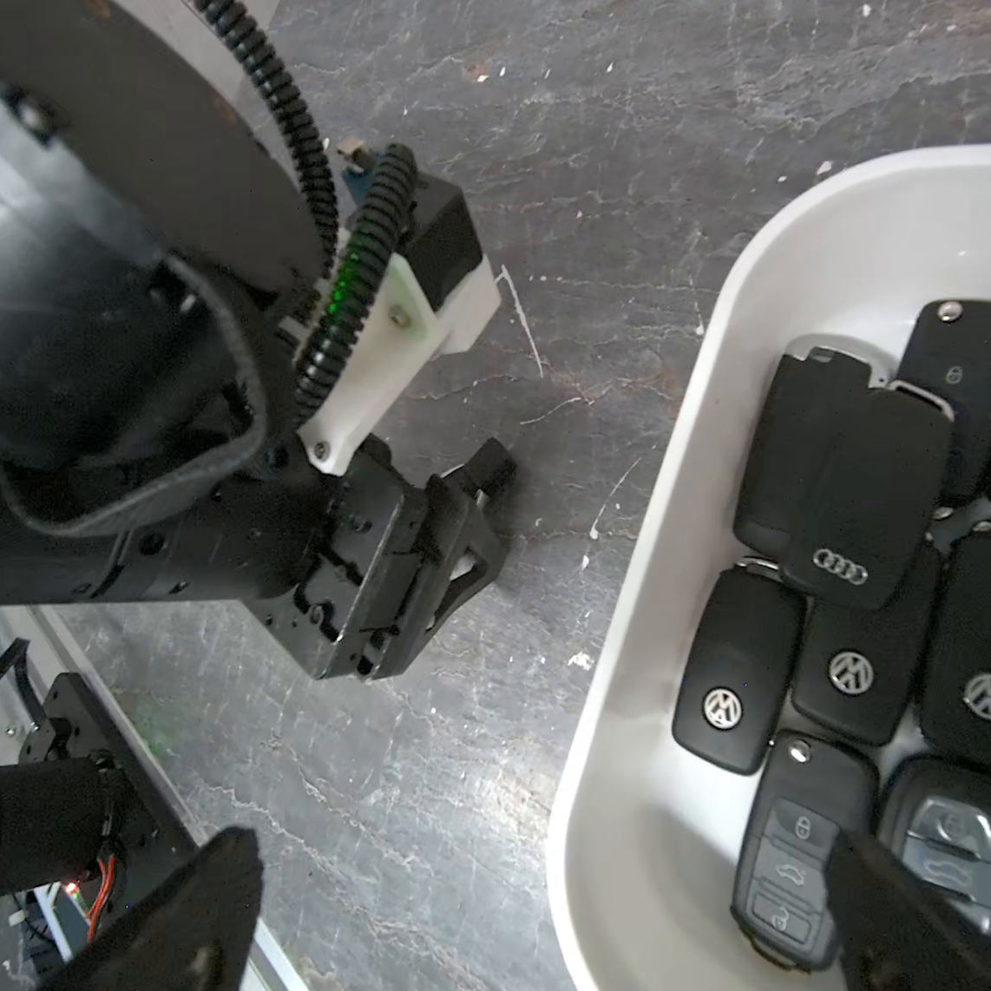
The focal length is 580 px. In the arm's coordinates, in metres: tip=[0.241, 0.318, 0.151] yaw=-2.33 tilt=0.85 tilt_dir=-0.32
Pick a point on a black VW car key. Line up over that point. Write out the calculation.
Black VW car key: pixel (949, 826)
Going straight down, the gripper lands at: (715, 772)
Gap right in the image ≈ 0.069 m
Gap up in the image ≈ -0.009 m
Image right, in the arm's axes = (cos(yaw), sin(yaw)) = (cos(-2.33), sin(-2.33)) = (-0.688, -0.725)
Image up, in the arm's axes = (-sin(yaw), cos(yaw)) = (0.725, -0.688)
Move = gap right × image right + gap up × image up = 0.069 × (-0.688, -0.725) + (-0.009) × (0.725, -0.688) = (-0.054, -0.044) m
New position = tip + move = (0.241, 0.318) + (-0.054, -0.044) = (0.187, 0.274) m
Distance to move = √((-0.054)² + (-0.044)²) = 0.070 m
Lined up already (within 0.02 m)? 0.070 ≥ 0.02, so no
